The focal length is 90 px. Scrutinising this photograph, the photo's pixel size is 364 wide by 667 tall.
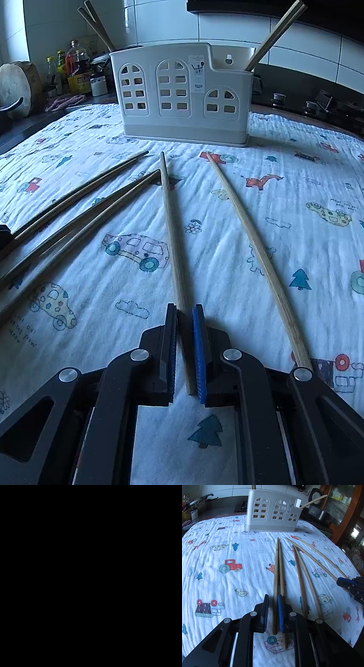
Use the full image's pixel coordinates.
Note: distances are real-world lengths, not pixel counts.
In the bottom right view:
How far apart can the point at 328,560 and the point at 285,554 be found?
152mm

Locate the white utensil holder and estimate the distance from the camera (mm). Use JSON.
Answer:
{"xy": [272, 511], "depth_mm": 214}

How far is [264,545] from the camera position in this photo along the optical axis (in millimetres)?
206

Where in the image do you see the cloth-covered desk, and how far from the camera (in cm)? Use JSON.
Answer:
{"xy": [216, 552], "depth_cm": 16.4}

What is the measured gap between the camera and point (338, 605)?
0.142 meters

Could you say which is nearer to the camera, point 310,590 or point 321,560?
point 310,590

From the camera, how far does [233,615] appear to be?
0.333 ft

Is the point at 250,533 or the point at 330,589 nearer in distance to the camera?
the point at 330,589

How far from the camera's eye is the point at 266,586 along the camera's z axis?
0.140 metres

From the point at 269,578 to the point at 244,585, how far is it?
0.146 feet

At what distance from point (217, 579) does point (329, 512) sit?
1455 millimetres

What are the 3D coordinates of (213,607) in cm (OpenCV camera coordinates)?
(-8.9, 4.6, 9.9)

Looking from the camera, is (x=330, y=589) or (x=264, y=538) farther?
(x=264, y=538)

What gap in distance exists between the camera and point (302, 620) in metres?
0.068

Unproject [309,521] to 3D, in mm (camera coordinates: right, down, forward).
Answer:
(353, -525, 666)

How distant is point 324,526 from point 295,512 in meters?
0.900

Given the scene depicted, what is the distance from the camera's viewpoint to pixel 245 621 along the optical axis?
66 mm

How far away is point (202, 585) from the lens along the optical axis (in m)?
0.112

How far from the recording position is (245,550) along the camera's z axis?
18.2cm
